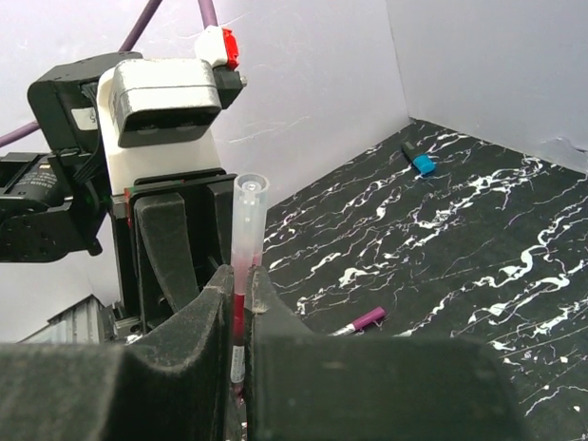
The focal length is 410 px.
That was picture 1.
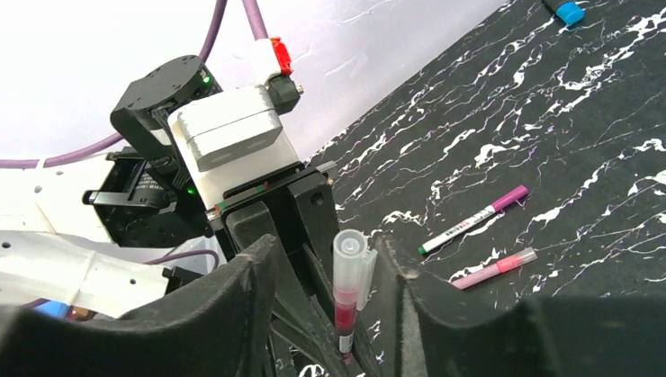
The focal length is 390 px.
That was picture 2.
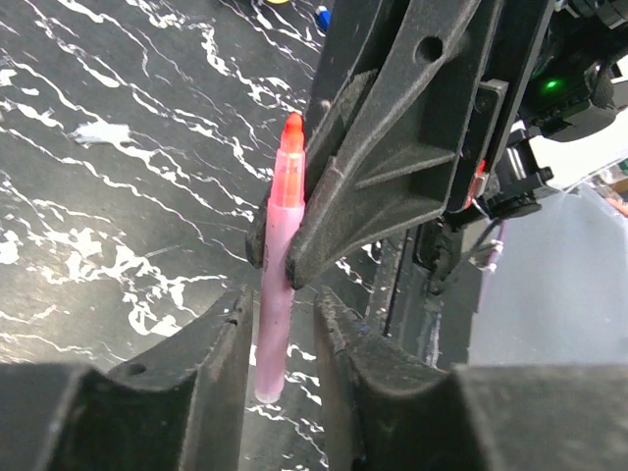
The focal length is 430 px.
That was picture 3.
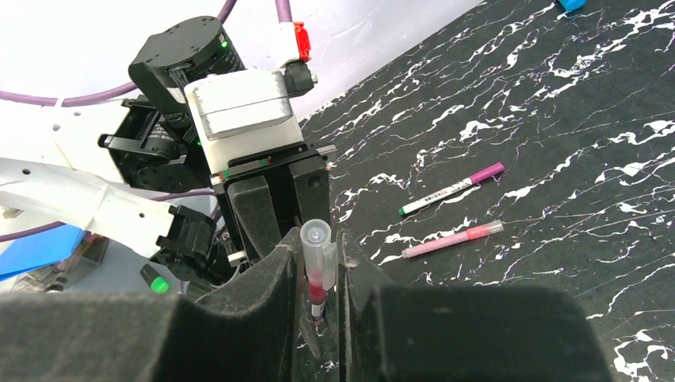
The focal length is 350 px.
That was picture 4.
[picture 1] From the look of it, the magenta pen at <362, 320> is 51.5 cm from the camera.
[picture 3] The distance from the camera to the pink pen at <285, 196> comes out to 12.0 cm.
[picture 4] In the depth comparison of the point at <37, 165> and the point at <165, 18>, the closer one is the point at <37, 165>.
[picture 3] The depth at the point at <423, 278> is 52.0 cm.
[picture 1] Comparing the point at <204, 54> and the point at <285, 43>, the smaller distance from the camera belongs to the point at <204, 54>.
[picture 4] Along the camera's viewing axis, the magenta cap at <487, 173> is 43.0 cm out.
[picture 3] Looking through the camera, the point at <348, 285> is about 45.5 cm away.
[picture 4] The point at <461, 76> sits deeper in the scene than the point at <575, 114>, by 13.0 cm.
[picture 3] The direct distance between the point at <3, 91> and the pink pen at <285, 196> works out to 34.0 cm.
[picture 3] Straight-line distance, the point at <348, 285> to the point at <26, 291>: 29.4 cm.
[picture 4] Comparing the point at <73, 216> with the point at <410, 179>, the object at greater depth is the point at <410, 179>.
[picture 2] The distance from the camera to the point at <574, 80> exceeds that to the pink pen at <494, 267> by 9.3 cm.
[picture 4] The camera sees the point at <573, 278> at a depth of 33.4 cm.
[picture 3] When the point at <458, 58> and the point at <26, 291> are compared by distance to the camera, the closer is the point at <458, 58>.
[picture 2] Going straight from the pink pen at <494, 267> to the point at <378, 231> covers 17.0 cm.
